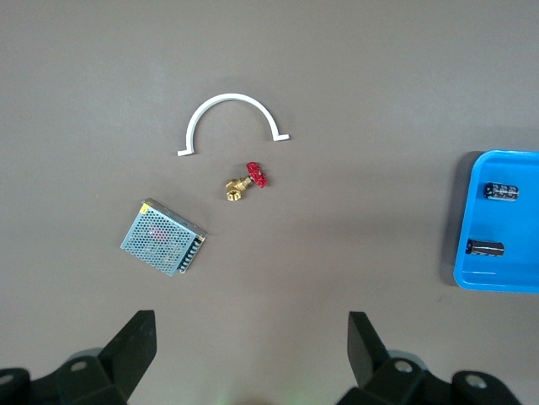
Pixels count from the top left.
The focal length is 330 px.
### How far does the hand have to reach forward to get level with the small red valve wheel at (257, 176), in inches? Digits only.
16.0

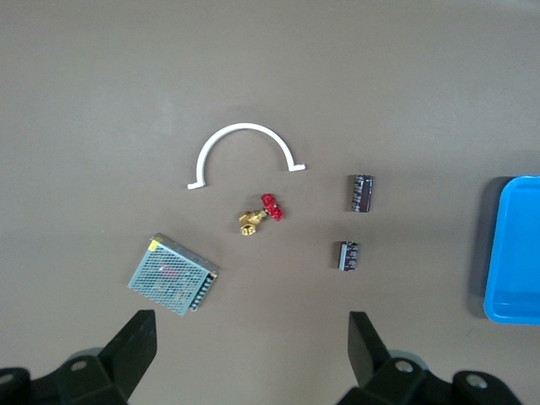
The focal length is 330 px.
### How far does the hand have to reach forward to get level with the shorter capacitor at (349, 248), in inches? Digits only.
15.5

